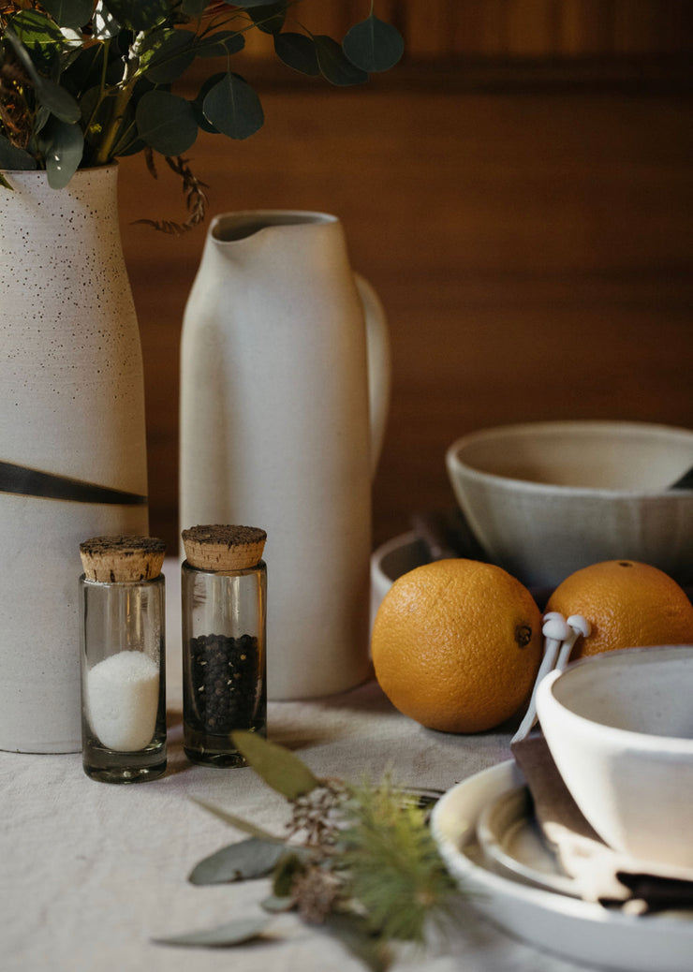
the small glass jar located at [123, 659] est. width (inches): 1.5
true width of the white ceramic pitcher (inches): 4.0
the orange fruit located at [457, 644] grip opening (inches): 3.2
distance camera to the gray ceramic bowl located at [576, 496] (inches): 36.0
